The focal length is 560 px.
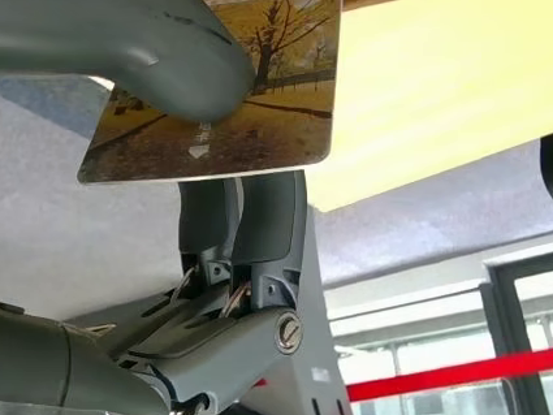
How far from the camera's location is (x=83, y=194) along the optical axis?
2307mm

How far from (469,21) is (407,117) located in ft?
0.40

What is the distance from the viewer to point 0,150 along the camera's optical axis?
6.369ft

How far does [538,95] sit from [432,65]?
0.12m

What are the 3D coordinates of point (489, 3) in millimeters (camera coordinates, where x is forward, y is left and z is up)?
(382, -143, 137)

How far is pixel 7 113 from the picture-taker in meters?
1.74

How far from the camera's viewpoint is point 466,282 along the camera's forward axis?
12.485 feet

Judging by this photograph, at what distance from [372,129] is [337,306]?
3.64 meters

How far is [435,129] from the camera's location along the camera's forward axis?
528 millimetres

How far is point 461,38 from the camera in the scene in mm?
413

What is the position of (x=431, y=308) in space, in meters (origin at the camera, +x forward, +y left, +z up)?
(4.182, -1.123, -0.740)

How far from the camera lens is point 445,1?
0.38m

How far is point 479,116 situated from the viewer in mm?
515

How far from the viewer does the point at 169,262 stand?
315.1 cm

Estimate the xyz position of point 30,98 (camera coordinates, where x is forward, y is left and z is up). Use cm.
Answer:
(167.8, 76.1, 33.8)
